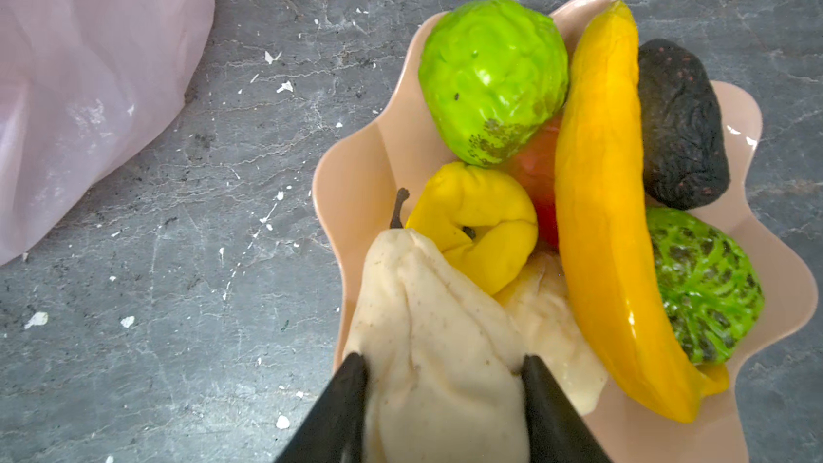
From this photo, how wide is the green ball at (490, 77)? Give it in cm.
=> 6.7cm
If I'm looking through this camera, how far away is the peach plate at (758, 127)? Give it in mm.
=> 181mm
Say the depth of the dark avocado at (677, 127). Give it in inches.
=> 6.3in
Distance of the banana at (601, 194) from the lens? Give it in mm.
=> 132mm
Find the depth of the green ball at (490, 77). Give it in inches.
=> 5.4in
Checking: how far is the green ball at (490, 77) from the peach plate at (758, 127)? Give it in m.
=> 0.161m
